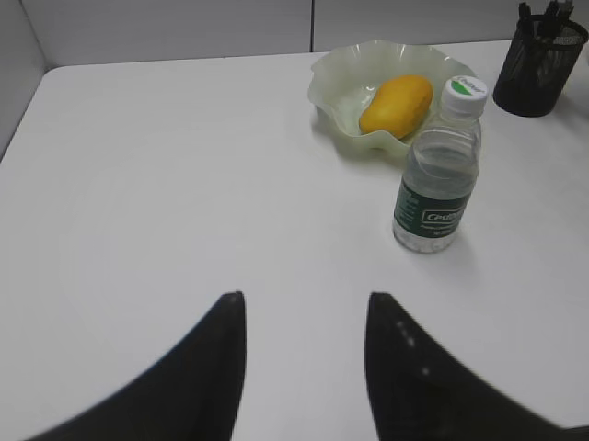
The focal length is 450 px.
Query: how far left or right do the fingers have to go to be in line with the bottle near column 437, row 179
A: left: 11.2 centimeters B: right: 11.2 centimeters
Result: B: right: 11.2 centimeters
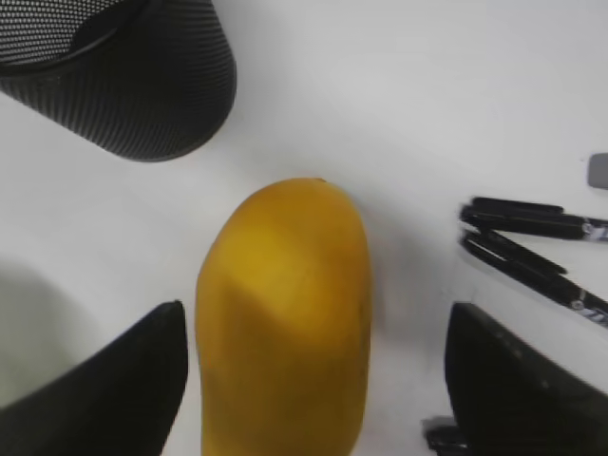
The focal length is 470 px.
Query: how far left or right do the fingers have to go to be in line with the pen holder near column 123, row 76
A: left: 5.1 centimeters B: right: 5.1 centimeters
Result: A: left: 5.1 centimeters
